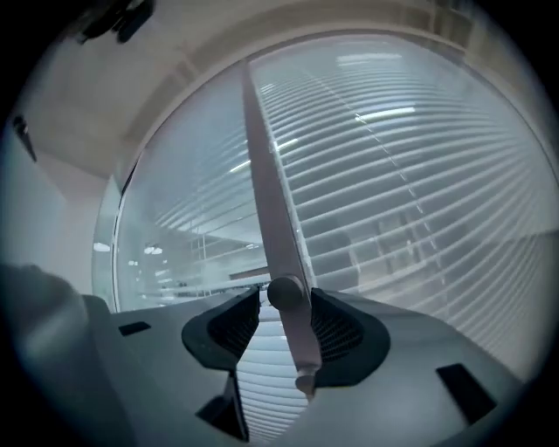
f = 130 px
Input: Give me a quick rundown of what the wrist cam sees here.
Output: It's a wide fisheye view of an indoor space with glass panels and horizontal blinds. A pale upright bar with a round knob on it runs up the middle, and the dark gripper fingers sit on either side of its lower end. Ceiling lights show as bright streaks on the glass.
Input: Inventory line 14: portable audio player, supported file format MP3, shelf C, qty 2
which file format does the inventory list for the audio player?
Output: The listed file format is MP3.
Input: The post at (267, 192) is how far from the camera in centimeters? No need to be exact. Reply in plain English.
Output: That's 15 cm.
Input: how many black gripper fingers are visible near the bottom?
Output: Two of them.
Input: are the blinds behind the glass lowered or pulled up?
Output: They're lowered, with the slats spread down across the window.
